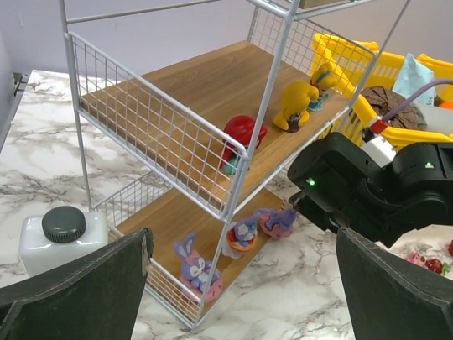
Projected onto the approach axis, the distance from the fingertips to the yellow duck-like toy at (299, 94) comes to 9 inches.
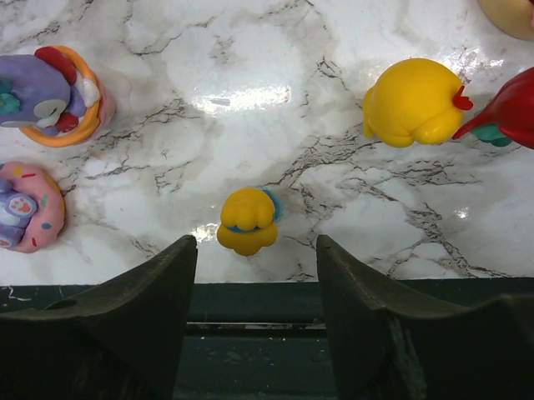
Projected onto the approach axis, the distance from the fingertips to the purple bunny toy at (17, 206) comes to 2 inches.
